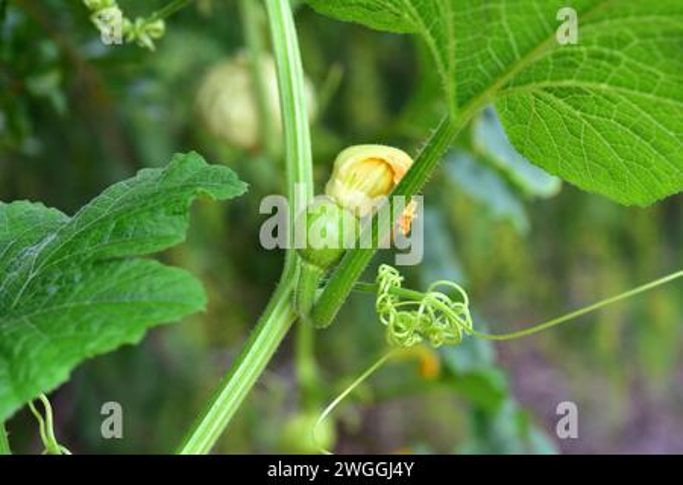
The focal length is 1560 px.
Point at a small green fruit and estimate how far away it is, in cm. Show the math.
Pixel: (325, 232)
Edge pixels: (319, 269), (331, 200)
Size in pixels = √((331 - 319)² + (269 - 200)²) = 70 px
True size ≈ 2.9 cm
Depth = focal length · true size / size in pixels = 1560 · 2.9 / 70 = 64.6 cm
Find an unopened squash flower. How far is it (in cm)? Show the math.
Pixel: (369, 179)
Edge pixels: (333, 172), (413, 203)
Size in pixels = √((413 - 333)² + (203 - 172)²) = 86 px
True size ≈ 3.7 cm
Depth = focal length · true size / size in pixels = 1560 · 3.7 / 86 = 67.1 cm
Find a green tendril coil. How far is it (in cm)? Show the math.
Pixel: (421, 311)
Edge pixels: (377, 297), (471, 328)
Size in pixels = √((471 - 377)² + (328 - 297)²) = 99 px
True size ≈ 4.3 cm
Depth = focal length · true size / size in pixels = 1560 · 4.3 / 99 = 67.8 cm
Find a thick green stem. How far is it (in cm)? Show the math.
Pixel: (378, 232)
Edge pixels: (314, 323), (463, 117)
Size in pixels = √((463 - 314)² + (323 - 117)²) = 254 px
True size ≈ 10.4 cm
Depth = focal length · true size / size in pixels = 1560 · 10.4 / 254 = 63.9 cm
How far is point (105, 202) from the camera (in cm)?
66.3
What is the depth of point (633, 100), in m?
0.657
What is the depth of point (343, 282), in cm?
63.7
